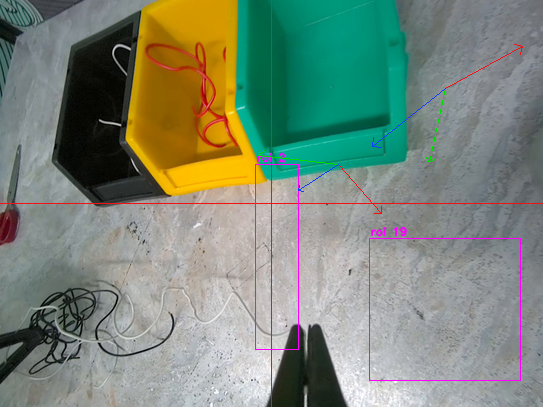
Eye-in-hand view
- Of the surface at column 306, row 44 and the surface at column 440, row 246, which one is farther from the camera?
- I'd go with the surface at column 306, row 44.
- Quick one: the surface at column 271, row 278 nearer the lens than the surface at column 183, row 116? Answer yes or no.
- yes
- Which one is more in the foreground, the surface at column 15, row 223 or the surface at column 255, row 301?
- Pretty sure it's the surface at column 255, row 301.
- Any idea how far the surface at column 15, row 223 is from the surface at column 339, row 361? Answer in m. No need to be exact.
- Somewhere around 0.58 meters.
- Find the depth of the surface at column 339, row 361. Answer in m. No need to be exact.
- Looks like 0.20 meters.
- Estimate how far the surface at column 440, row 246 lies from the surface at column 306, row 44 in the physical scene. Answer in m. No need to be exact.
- Straight line: 0.23 meters.
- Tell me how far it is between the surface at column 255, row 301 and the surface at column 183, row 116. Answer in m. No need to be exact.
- It's about 0.21 meters.
